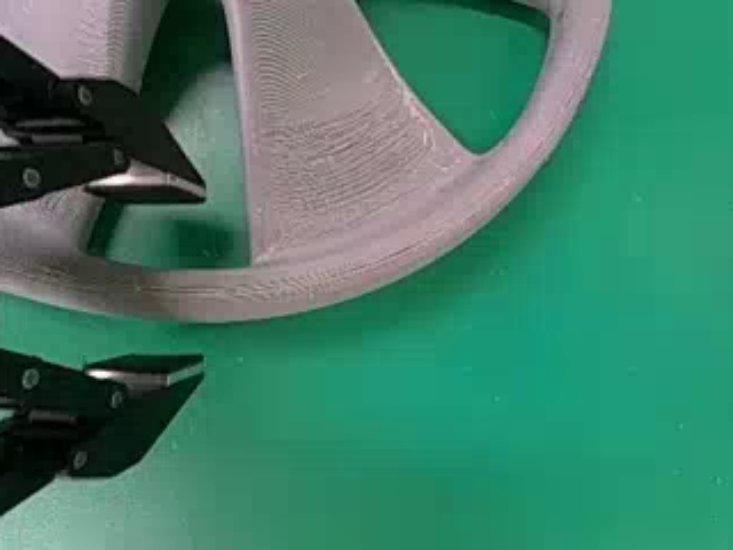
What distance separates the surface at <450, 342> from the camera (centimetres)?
About 22.1 centimeters from the camera.
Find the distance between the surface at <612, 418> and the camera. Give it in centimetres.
Looks like 22.8 centimeters.
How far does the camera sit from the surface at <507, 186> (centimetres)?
I'd say 19.0 centimeters.
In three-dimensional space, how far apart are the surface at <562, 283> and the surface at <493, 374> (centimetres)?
The distance is about 5.5 centimeters.
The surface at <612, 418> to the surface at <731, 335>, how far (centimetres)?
approx 8.3 centimeters
